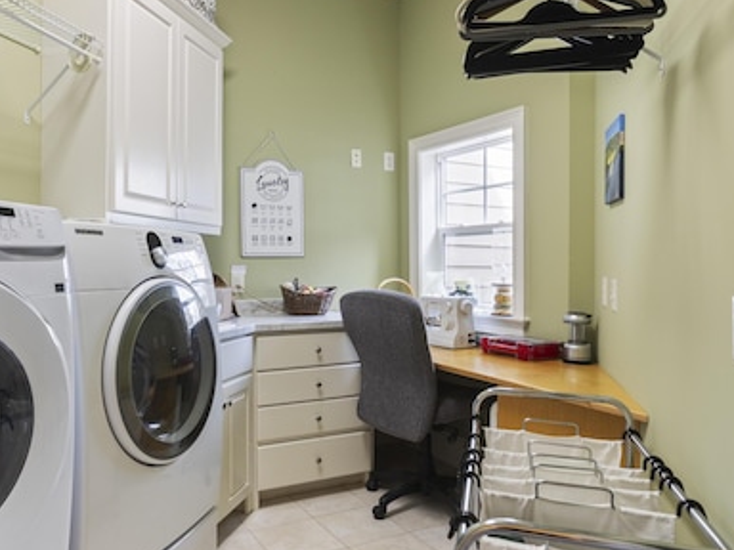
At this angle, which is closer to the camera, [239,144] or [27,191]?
[27,191]

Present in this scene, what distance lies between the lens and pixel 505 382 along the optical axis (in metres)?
1.97

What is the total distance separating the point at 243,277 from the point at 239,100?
105cm

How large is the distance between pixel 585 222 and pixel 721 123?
56.7 inches

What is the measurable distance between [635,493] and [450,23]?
2760 millimetres

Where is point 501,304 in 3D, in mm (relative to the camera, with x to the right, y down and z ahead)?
(694, 154, 2804)

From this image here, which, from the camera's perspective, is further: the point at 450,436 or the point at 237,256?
the point at 237,256

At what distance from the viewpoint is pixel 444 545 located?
2170 millimetres

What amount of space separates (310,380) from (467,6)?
70.1 inches

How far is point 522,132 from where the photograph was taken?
263cm

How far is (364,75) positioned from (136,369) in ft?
8.62

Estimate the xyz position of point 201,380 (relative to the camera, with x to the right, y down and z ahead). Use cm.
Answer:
(-54, 34, 157)

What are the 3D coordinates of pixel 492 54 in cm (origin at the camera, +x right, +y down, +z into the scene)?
(31, -57, 134)

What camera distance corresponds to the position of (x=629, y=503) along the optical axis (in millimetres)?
984

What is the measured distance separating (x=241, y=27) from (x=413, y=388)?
2254 mm

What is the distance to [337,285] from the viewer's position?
10.6ft

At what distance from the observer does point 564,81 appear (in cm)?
239

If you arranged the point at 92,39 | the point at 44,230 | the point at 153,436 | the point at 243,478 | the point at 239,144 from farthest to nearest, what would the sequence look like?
the point at 239,144, the point at 243,478, the point at 92,39, the point at 153,436, the point at 44,230

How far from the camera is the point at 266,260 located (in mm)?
2985

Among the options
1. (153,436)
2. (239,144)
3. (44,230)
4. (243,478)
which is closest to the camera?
(44,230)

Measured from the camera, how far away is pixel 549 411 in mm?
1845

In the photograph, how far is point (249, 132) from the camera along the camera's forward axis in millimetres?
2913
